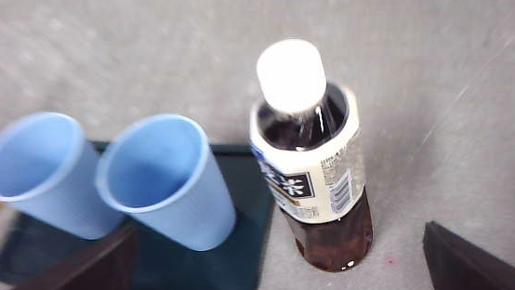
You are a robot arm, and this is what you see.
Looking down from my wrist, is the tray at column 200, row 277 off to my left?
=> yes
Along the approach axis only, how far from the fingertips to the tray at column 200, row 277? Tell me briefly.
=> 184 millimeters or so.
